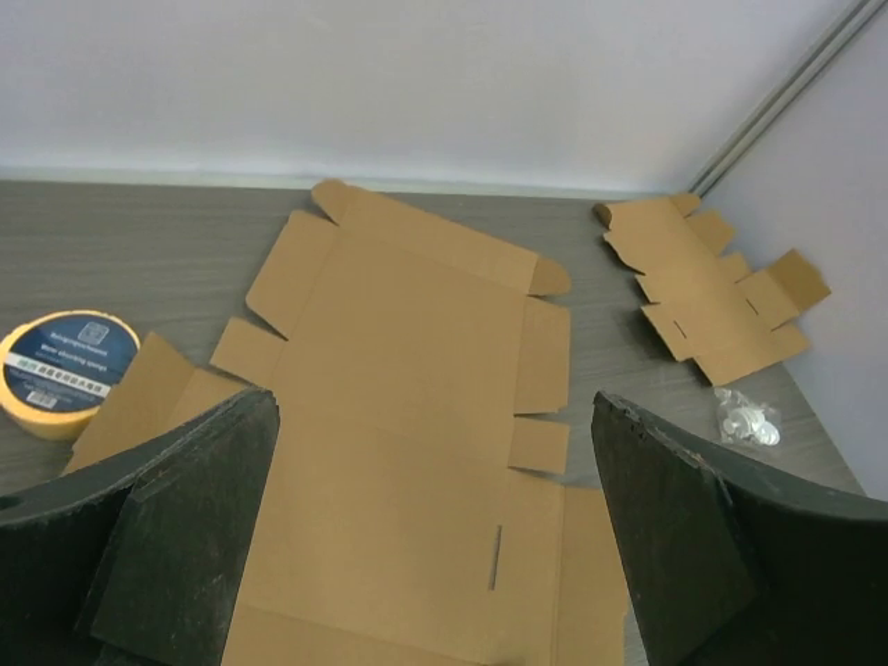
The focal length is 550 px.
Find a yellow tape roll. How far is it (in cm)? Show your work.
Location: (63, 368)
Endpoints: (16, 421), (97, 311)
Span in the image = √((97 − 16)² + (421 − 311)²) = 137 px
True span ≈ 10.7 cm
Depth = focal length × true span / span in the image = 550 × 10.7 / 137 = 43.0 cm
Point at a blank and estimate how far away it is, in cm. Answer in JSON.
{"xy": [416, 403], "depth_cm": 57.0}
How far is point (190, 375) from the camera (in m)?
0.51
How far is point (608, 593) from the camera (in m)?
0.53
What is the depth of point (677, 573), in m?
0.10
